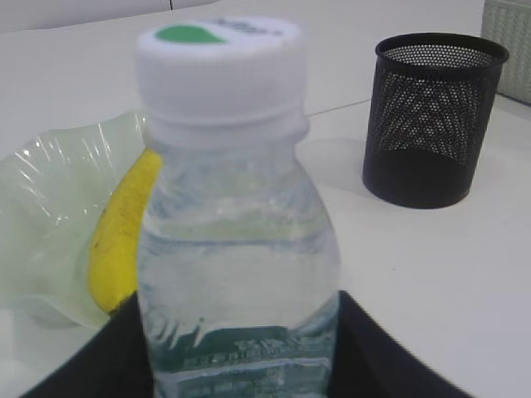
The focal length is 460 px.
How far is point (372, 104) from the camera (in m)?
0.334
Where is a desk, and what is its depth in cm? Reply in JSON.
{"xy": [456, 303], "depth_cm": 26.4}
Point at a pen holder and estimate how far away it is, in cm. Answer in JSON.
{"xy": [433, 116], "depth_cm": 29.9}
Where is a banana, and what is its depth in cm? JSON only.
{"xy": [120, 236], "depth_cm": 24.0}
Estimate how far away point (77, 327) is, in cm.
26.3
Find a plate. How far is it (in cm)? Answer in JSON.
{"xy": [16, 229], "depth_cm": 29.9}
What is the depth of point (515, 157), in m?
0.390
